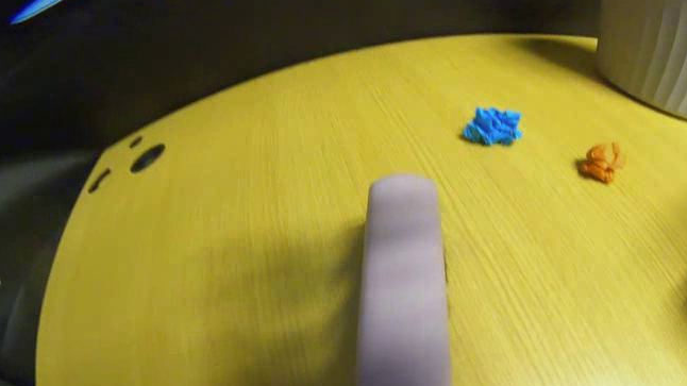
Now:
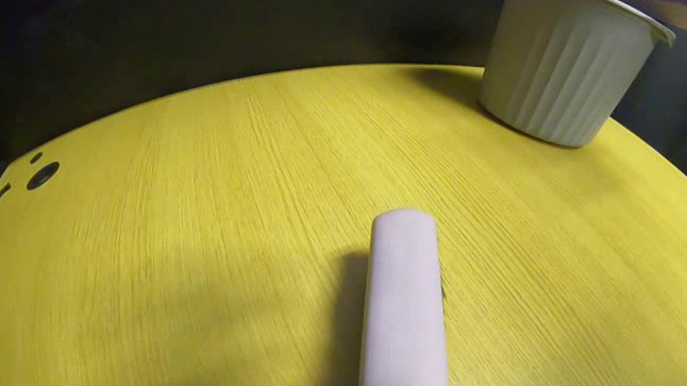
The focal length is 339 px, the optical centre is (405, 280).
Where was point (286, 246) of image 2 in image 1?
hidden
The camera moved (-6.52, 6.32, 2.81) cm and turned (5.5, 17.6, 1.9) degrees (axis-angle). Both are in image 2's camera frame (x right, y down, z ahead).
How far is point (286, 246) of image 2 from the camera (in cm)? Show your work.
Match in image 1: hidden, so can't triangulate
Depth ≈ 22.5 cm
